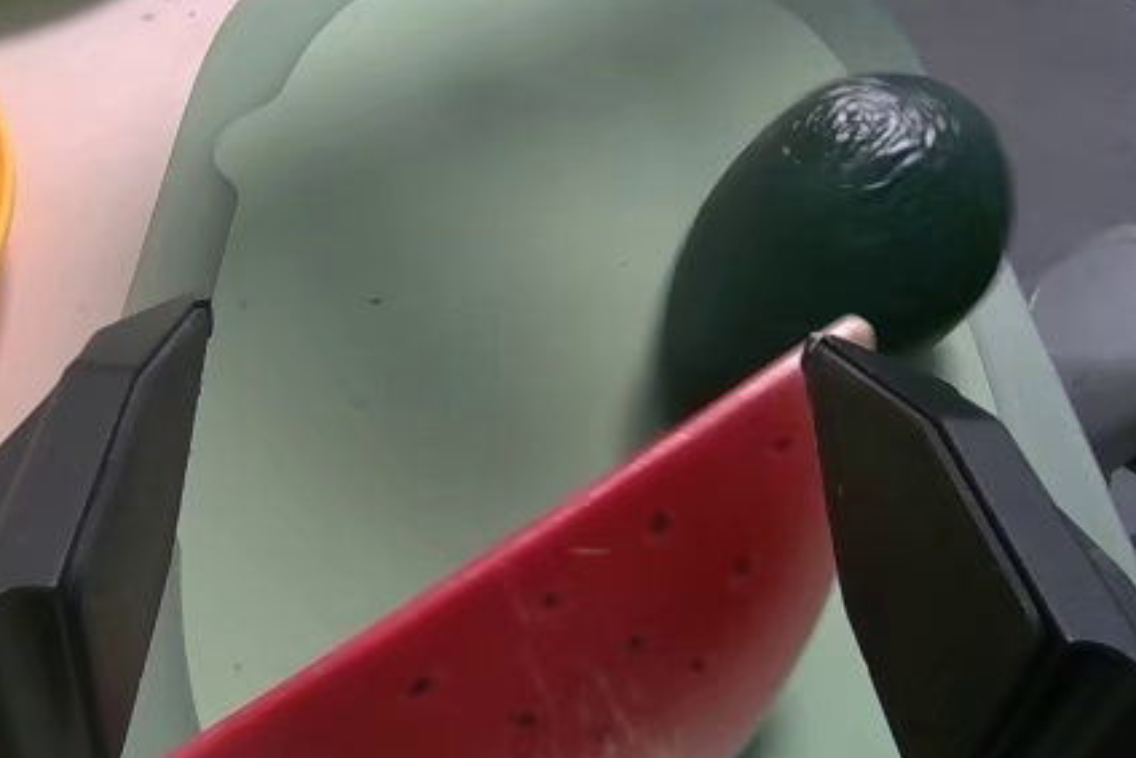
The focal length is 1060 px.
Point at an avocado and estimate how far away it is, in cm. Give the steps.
Pixel: (866, 204)
Opposite edges: (673, 276), (1009, 173)
Apparent size = √((1009 − 673)² + (276 − 173)²) = 351 px
Physical size ≈ 6.7 cm
Distance from the camera = focal length × physical size / apparent size = 1060 × 6.7 / 351 = 20.2 cm
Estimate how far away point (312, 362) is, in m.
0.249
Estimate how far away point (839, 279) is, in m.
0.201
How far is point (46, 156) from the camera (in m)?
0.294
